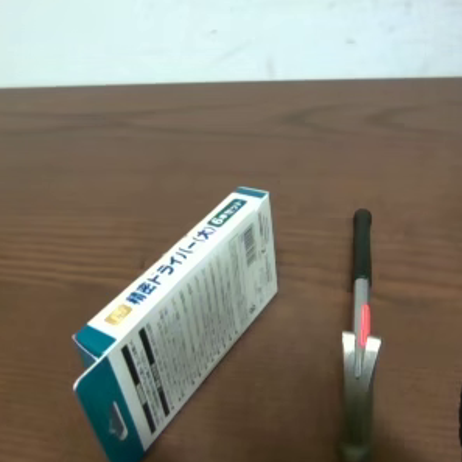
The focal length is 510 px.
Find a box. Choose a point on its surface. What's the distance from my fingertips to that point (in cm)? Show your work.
Where the fingertips would meet: at (204, 403), depth ≈ 9.5 cm
Box: at (154, 341), depth ≈ 23.0 cm
Forward = object depth - fingertip depth = 23.0 - 9.5 = 13.5 cm
Right of the fingertips ≈ -2.4 cm
Down from the fingertips ≈ 1.9 cm
Distance = sqrt(forward^2 + right^2 + down^2) = sqrt(13.5^2 + (-2.4)^2 + 1.9^2) = 13.8 cm
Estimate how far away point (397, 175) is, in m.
0.425
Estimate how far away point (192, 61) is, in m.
0.606
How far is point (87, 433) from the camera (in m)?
0.263
